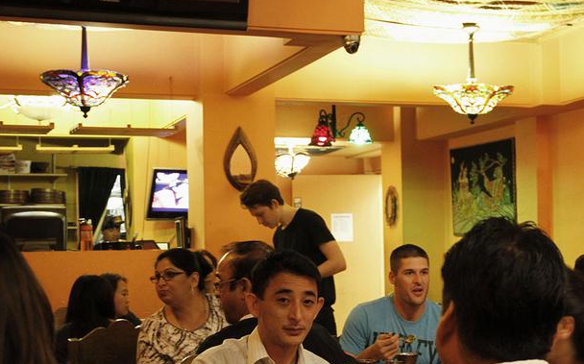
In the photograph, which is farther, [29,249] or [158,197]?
[158,197]

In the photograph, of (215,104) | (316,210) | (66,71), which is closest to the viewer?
(66,71)

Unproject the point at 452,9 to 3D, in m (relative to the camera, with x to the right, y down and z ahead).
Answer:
(1.26, -1.35, 7.72)

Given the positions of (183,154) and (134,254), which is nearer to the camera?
(134,254)

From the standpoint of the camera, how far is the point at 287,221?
22.5 feet

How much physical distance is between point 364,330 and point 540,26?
14.3ft

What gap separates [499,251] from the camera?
170cm

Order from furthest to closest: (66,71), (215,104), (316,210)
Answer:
(316,210), (215,104), (66,71)

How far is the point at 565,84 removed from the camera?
9.77m

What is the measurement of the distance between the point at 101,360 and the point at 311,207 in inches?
397

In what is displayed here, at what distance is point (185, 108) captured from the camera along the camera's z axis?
9930 millimetres

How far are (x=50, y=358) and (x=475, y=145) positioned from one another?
36.3 ft

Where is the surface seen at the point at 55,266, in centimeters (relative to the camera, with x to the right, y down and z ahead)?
(-207, 74, 857)

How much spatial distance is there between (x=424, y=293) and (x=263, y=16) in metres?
2.03

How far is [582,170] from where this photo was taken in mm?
10309

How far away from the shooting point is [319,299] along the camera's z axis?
333 cm

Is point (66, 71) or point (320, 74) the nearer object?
point (66, 71)

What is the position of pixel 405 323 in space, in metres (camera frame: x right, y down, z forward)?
(0.59, 0.74, 5.09)

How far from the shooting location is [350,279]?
573 inches

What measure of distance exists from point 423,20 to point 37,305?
6.86 metres

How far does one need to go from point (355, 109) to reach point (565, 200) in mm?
3611

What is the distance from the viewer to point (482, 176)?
12.1 meters

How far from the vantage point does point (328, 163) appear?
16859 mm
